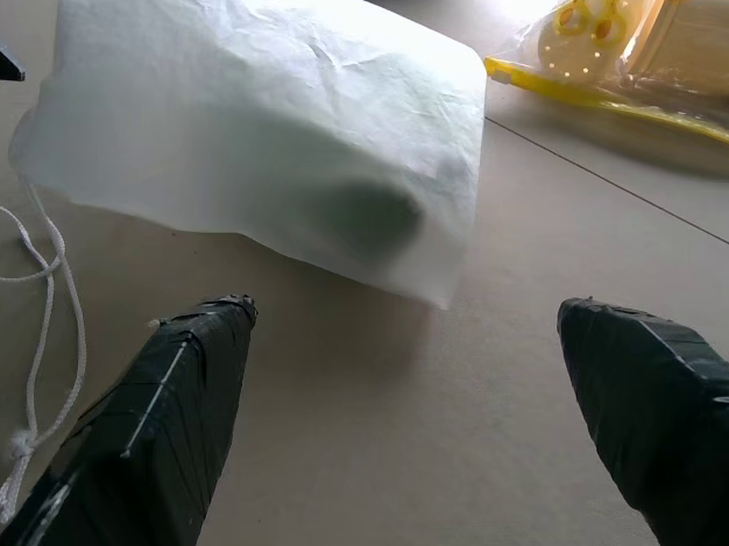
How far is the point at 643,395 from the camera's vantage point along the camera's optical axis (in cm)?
7.2

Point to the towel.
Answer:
(369, 212)

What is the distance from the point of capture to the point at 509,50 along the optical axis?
1.219 ft

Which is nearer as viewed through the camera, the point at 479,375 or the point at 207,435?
the point at 207,435

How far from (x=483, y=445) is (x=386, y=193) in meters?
0.10

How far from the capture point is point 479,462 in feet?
0.57

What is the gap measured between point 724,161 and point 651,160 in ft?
0.14

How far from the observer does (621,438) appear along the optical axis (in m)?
0.08

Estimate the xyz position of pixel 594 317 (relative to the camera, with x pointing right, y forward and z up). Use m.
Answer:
(0.043, 0.088, -0.008)

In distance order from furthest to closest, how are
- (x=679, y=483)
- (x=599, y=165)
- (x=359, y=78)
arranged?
1. (x=599, y=165)
2. (x=359, y=78)
3. (x=679, y=483)

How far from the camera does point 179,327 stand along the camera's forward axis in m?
0.07

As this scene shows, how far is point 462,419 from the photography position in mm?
187

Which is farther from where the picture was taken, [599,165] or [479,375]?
[599,165]

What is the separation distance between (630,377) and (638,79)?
1.129 feet

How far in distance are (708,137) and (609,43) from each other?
0.10 meters

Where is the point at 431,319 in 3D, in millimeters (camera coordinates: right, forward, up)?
(31, 218, -22)

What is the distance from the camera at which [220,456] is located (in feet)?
0.26

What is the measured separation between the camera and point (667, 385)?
67mm
